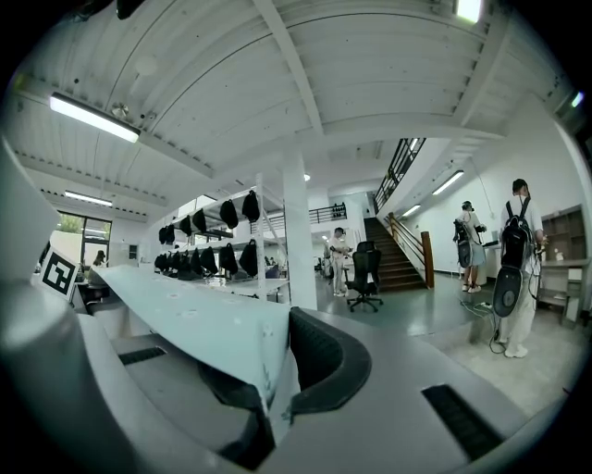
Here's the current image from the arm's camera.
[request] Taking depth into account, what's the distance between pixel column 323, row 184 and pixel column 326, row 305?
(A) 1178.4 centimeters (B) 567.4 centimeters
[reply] (B)
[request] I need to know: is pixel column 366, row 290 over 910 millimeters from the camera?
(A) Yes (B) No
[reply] (A)
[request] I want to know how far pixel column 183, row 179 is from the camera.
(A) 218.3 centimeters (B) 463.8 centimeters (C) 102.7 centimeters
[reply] (A)
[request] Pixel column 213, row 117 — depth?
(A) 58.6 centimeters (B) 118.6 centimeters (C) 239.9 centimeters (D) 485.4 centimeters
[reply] (B)
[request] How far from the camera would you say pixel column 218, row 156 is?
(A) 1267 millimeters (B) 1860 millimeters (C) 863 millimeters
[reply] (B)
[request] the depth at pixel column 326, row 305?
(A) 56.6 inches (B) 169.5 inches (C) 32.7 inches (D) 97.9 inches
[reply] (D)
